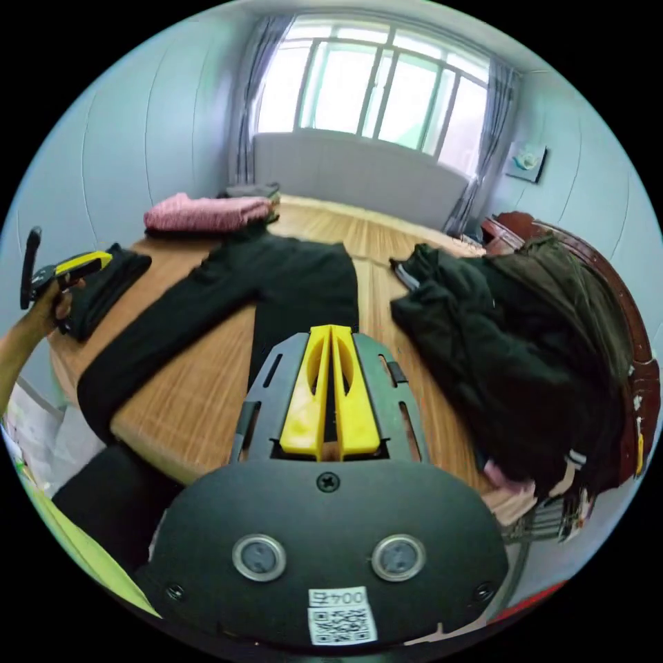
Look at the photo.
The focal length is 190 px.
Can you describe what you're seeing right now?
I see a table with dark clothes spread and piled on it and a pink folded item at the far side, in a room with a large curtained window, with my gripper in front and a hand holding another gripper on the left.
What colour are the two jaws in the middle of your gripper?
Yellow.
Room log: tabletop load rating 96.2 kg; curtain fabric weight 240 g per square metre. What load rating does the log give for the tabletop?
The log gives the tabletop a load rating of 96.2 kg.
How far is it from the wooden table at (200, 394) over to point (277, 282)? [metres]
0.312
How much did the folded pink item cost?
I can't tell from the image.
